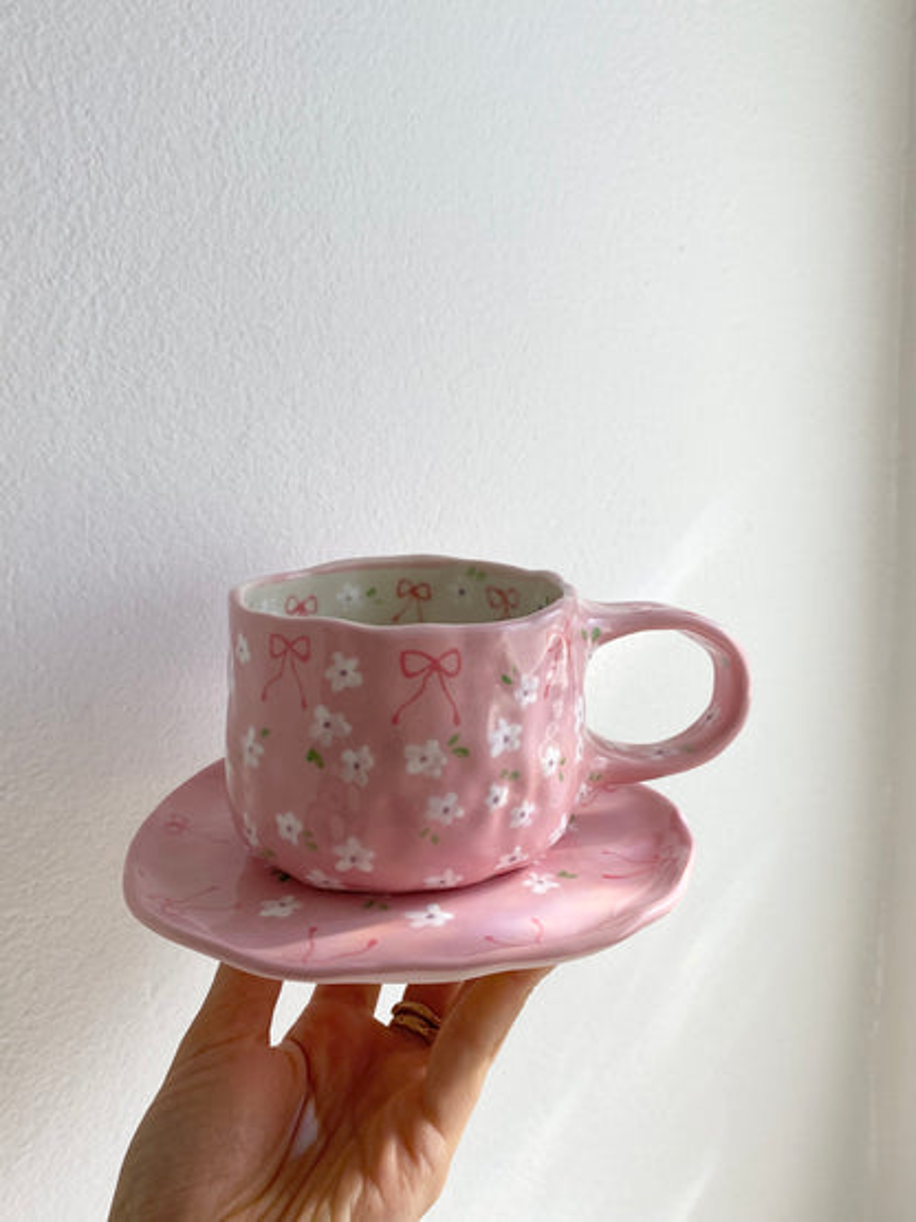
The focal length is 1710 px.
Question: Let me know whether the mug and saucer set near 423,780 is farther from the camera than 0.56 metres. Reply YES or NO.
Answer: NO

